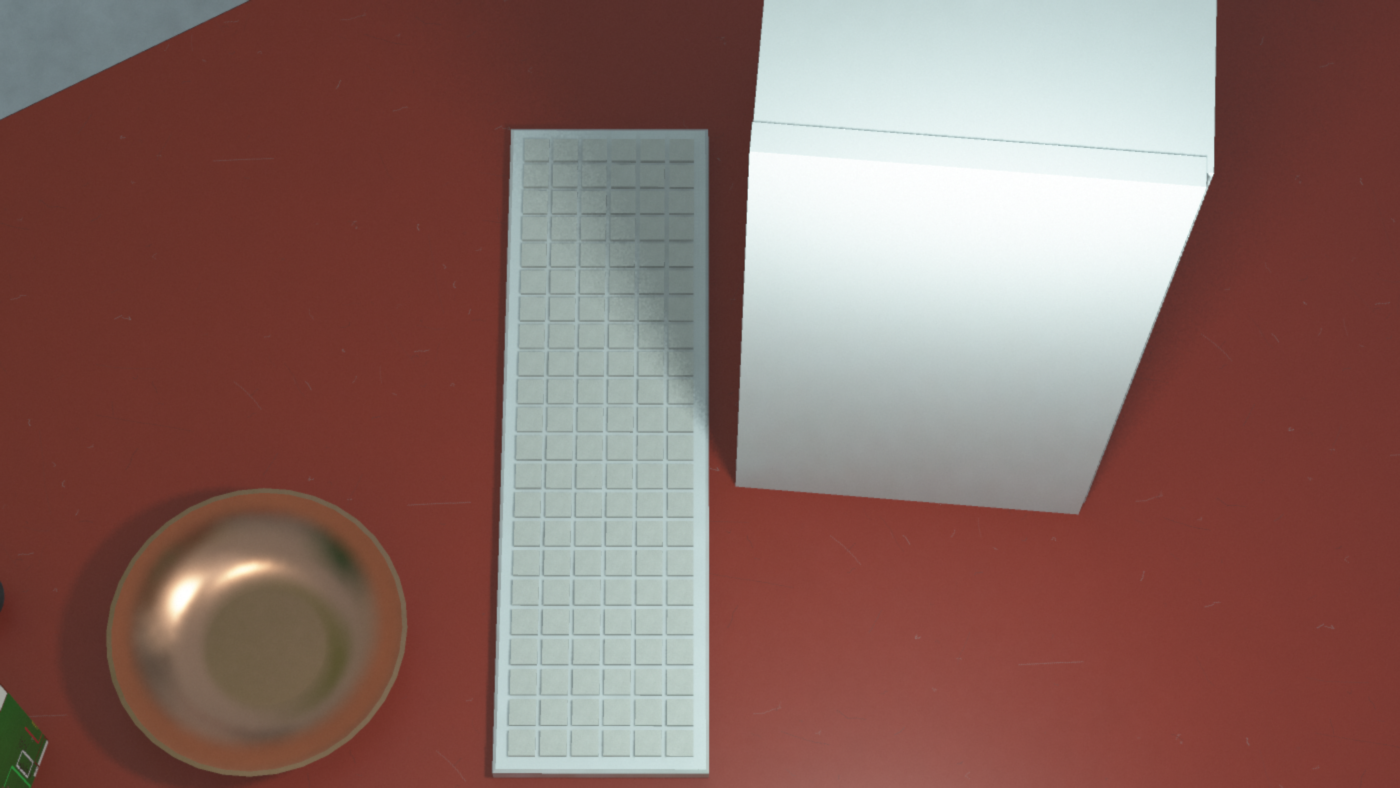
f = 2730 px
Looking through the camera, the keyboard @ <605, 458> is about 1.71 m away.
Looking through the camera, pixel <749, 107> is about 1.82 m away.
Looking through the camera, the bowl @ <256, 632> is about 1.68 m away.
